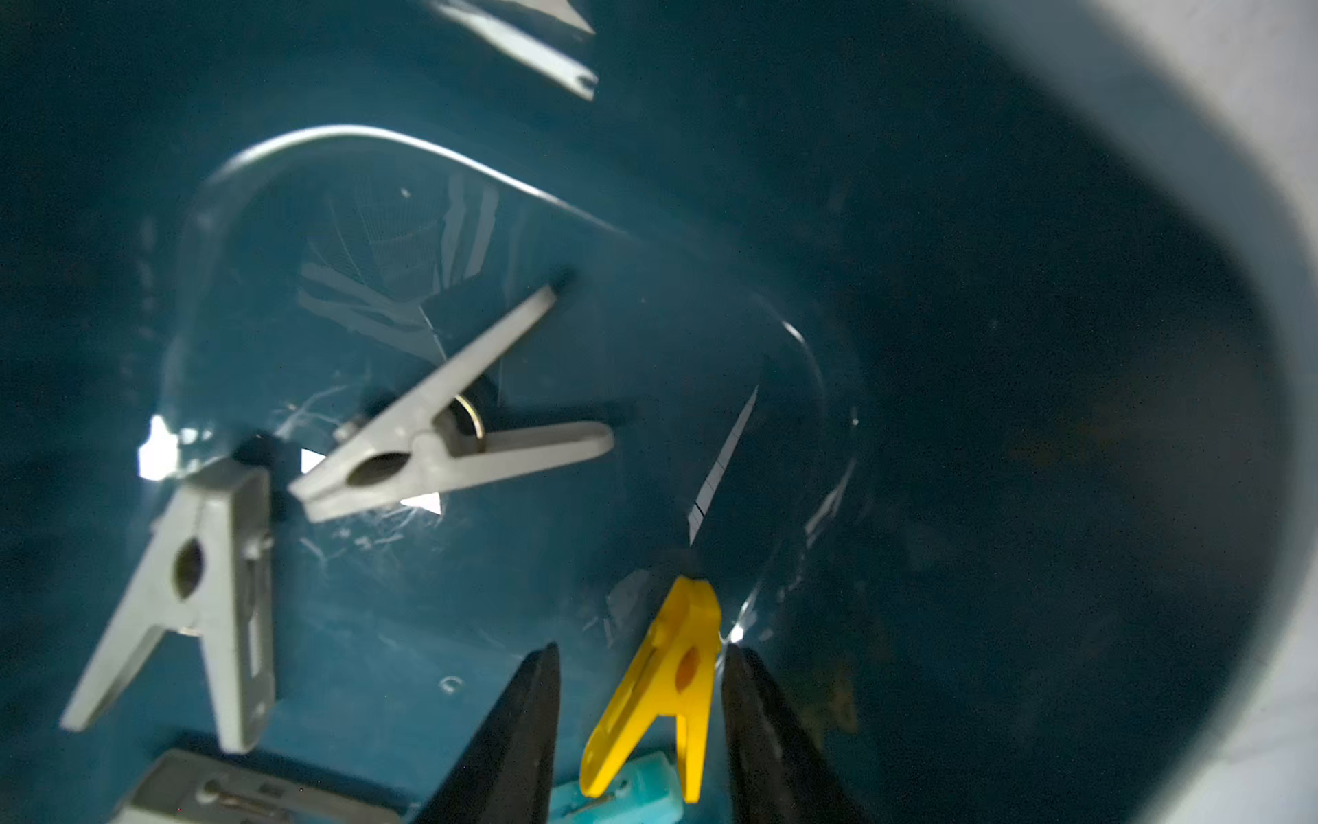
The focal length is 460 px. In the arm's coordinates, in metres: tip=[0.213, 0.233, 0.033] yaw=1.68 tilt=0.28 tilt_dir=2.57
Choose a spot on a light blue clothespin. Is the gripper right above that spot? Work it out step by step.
Light blue clothespin: pixel (627, 792)
Where the gripper would land: (634, 615)
Offset right in the picture ~ -0.002 m
Offset up in the picture ~ -0.046 m
Picture right, in the arm's axes = (cos(yaw), sin(yaw)) = (cos(1.68), sin(1.68)) = (-0.109, 0.994)
Picture up, in the arm's axes = (-sin(yaw), cos(yaw)) = (-0.994, -0.109)
Move = offset right * picture right + offset up * picture up = -0.002 * (-0.109, 0.994) + (-0.046) * (-0.994, -0.109) = (0.046, 0.003) m
Goal = tip + move = (0.213, 0.233) + (0.046, 0.003) = (0.259, 0.236) m
Distance to move = sqrt(0.046**2 + 0.003**2) = 0.046 m
Lined up (within 0.02 m)? 0.046 >= 0.02, so no
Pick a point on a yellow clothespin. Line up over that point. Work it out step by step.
Yellow clothespin: pixel (666, 678)
Where the gripper would land: (634, 615)
Offset right in the picture ~ 0.007 m
Offset up in the picture ~ -0.011 m
Picture right, in the arm's axes = (cos(yaw), sin(yaw)) = (cos(1.68), sin(1.68)) = (-0.109, 0.994)
Picture up, in the arm's axes = (-sin(yaw), cos(yaw)) = (-0.994, -0.109)
Move = offset right * picture right + offset up * picture up = 0.007 * (-0.109, 0.994) + (-0.011) * (-0.994, -0.109) = (0.010, 0.008) m
Goal = tip + move = (0.213, 0.233) + (0.010, 0.008) = (0.223, 0.241) m
Distance to move = sqrt(0.010**2 + 0.008**2) = 0.013 m
Already lined up (within 0.02 m)? 0.013 < 0.02, so yes
